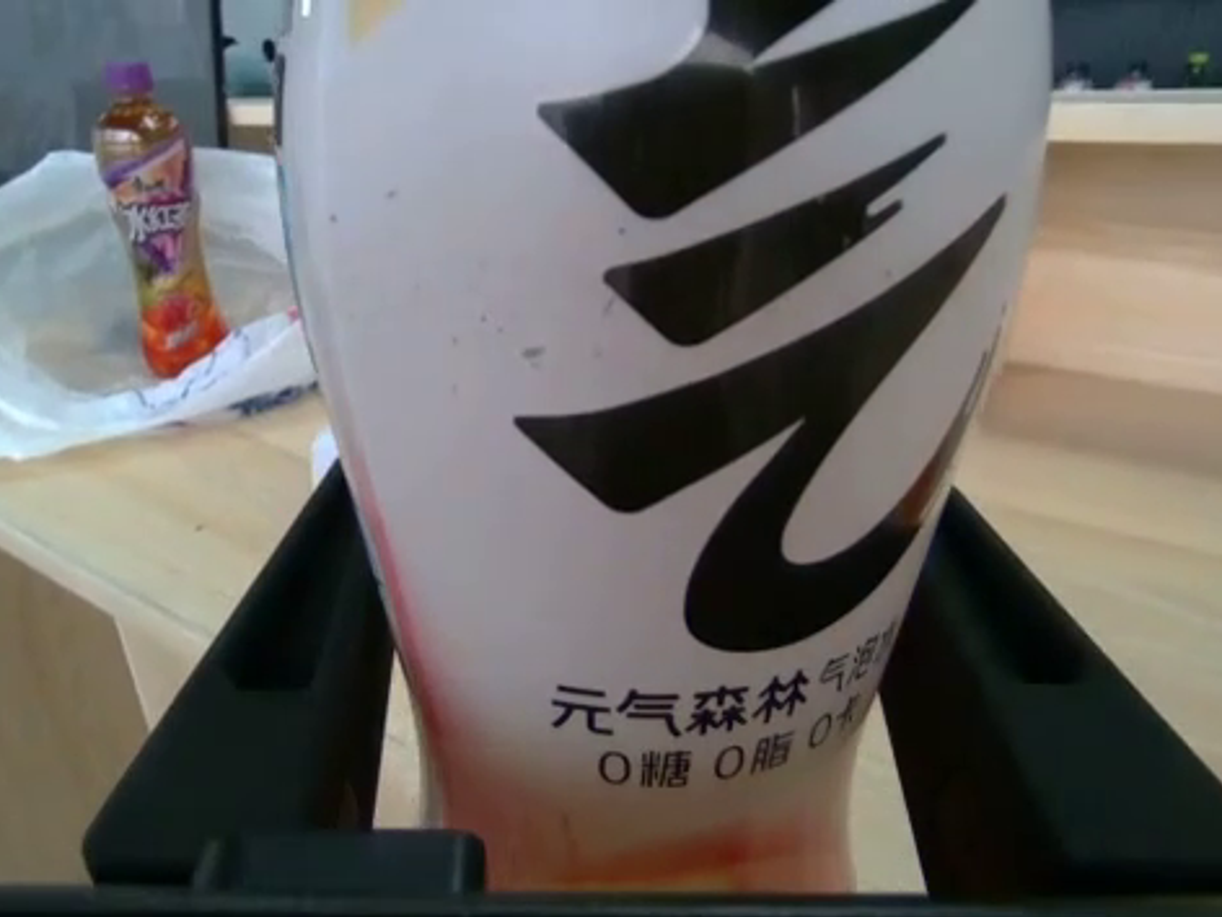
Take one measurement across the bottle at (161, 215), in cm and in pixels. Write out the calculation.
Real size ≈ 5.5 cm
Edge pixels: (120, 226), (198, 207)
Size in pixels = √((198 - 120)² + (226 - 207)²) = 80 px
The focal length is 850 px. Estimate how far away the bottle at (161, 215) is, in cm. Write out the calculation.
Depth = focal length · real size / size in pixels = 850 · 5.5 / 80 = 58.4 cm
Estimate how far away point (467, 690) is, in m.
0.08
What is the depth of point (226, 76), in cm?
83.2
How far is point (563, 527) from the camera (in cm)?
6.9
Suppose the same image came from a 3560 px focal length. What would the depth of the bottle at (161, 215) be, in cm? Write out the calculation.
Depth = focal length · real size / size in pixels = 3560 · 5.5 / 80 = 244.8 cm
